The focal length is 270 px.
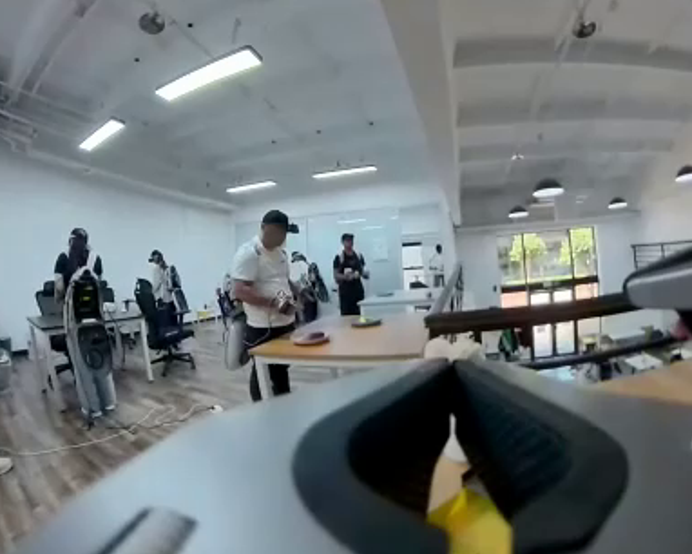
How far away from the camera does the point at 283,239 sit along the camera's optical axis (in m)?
2.069

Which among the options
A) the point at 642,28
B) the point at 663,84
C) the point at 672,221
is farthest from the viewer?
the point at 672,221

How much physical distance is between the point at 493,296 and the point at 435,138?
13.739ft

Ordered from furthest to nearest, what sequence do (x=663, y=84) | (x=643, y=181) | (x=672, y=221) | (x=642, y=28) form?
(x=643, y=181) > (x=672, y=221) > (x=663, y=84) > (x=642, y=28)

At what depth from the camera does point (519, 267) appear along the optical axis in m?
4.761

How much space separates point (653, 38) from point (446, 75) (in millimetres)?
3564

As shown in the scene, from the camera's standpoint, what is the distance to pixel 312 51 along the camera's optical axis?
100.20 inches

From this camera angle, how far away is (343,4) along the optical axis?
1859 millimetres

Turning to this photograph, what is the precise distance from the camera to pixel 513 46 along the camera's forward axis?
6.828ft

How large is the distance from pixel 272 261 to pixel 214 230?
430.0 cm

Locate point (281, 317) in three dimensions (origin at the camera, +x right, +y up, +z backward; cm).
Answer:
(-46.0, -29.1, -206.8)

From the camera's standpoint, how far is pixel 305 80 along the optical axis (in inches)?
121.86

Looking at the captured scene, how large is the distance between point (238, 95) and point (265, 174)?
7.961 ft

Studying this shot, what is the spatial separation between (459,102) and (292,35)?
8.449 feet

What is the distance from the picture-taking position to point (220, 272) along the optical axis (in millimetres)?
5840

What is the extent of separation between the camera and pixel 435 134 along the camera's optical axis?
174.9 centimetres

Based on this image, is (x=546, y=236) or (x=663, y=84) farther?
(x=546, y=236)

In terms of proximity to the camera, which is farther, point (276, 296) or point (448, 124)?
point (276, 296)

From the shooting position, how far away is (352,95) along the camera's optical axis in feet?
11.115

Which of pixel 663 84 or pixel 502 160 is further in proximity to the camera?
pixel 502 160

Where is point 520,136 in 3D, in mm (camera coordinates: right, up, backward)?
(3117, 2596, -3891)

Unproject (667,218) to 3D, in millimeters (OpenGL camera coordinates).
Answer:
(6494, 931, -3012)

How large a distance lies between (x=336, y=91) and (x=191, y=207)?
364.1cm
